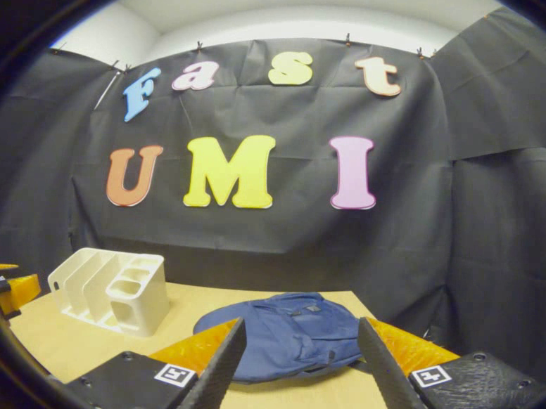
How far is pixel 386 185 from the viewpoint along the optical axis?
0.78 metres

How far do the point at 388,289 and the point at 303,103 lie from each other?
2.983 ft

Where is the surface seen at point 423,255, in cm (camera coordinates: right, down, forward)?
(56.5, 19.9, 71.7)

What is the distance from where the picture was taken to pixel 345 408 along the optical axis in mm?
215

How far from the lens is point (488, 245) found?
0.49 metres

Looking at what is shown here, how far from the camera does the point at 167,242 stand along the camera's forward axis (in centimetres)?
85.3

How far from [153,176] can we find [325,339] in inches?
36.12

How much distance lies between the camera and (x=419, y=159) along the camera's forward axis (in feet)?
2.49

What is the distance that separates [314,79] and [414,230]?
0.84 metres

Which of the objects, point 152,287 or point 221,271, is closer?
point 152,287

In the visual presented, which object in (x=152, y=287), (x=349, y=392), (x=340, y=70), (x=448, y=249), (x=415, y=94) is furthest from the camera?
(x=340, y=70)

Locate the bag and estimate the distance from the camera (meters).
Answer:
[286, 334], 0.354 meters

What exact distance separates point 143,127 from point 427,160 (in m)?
1.23

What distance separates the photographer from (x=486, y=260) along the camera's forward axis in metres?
0.48

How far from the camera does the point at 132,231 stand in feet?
2.82

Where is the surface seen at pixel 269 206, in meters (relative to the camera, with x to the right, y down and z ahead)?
(-0.011, 0.005, 0.833)

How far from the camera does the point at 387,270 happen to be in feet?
2.50
